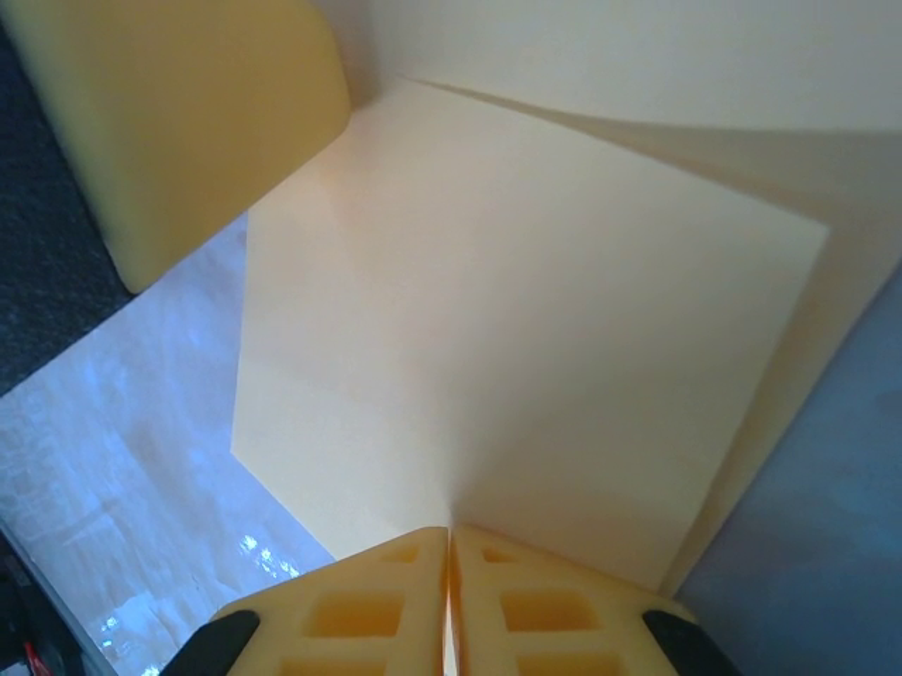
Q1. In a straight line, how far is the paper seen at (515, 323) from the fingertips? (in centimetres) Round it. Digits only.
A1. 4

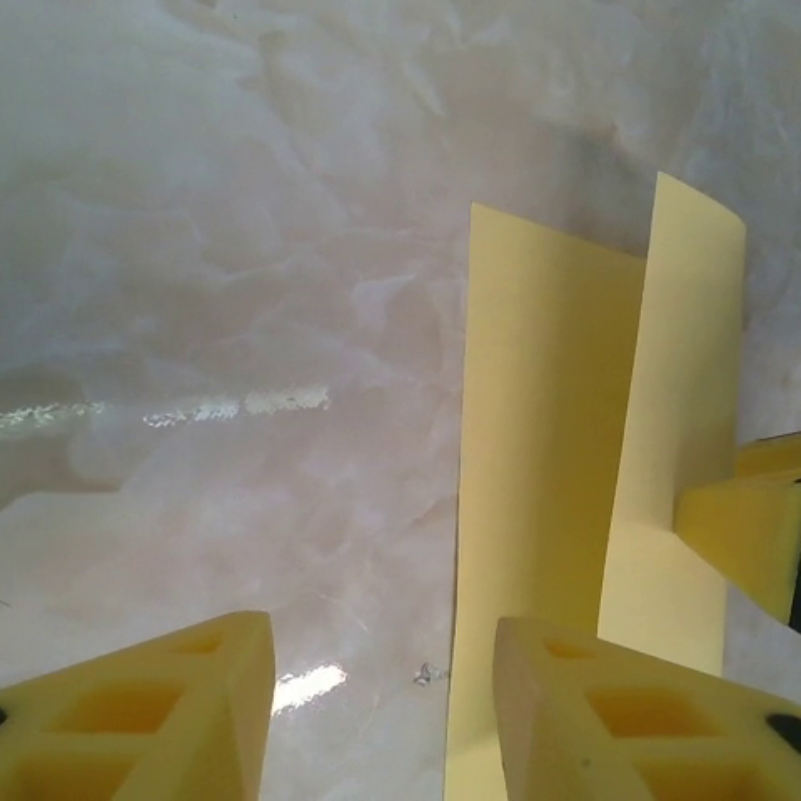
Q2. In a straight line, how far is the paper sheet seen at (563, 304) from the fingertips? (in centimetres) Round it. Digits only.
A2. 16

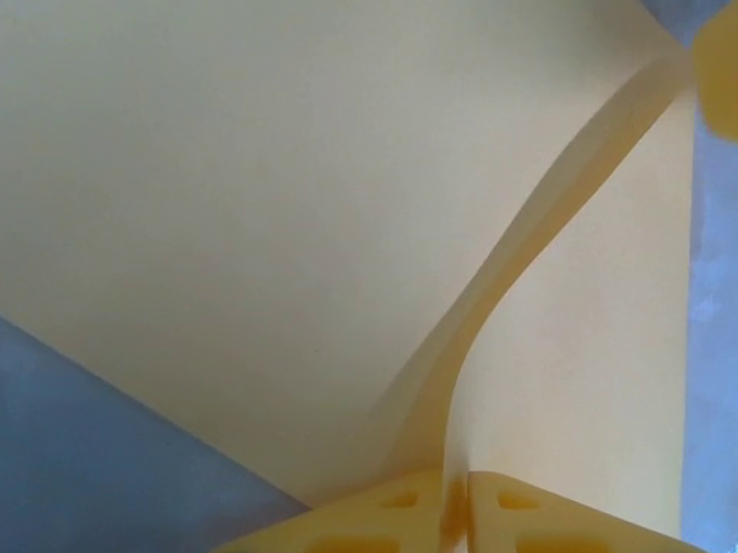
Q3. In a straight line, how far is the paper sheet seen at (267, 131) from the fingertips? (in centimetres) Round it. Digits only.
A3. 6

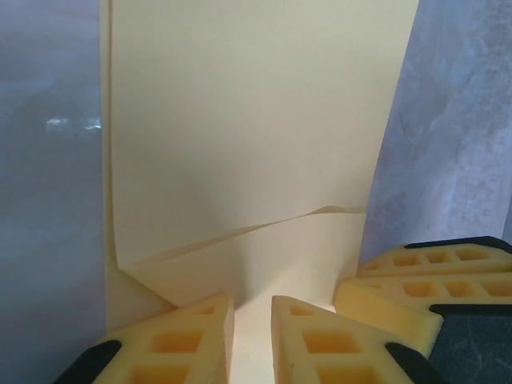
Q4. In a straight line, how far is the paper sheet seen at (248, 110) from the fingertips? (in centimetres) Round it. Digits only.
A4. 6

